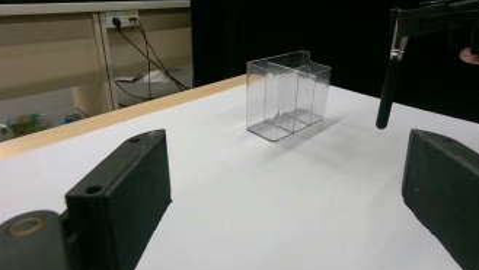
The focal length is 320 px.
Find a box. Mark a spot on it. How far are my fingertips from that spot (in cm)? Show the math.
Where the fingertips would meet: pixel (288, 146), depth ≈ 11.4 cm
Box: pixel (289, 81), depth ≈ 41.9 cm
Forward = object depth - fingertip depth = 41.9 - 11.4 = 30.5 cm
Right of the fingertips ≈ 2.6 cm
Down from the fingertips ≈ -6.6 cm
Straight-line distance = √(forward² + right² + down²) = √(30.5² + 2.6² + (-6.6)²) = 31.3 cm
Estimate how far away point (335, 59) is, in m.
1.20
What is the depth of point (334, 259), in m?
0.26
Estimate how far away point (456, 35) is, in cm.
32.0
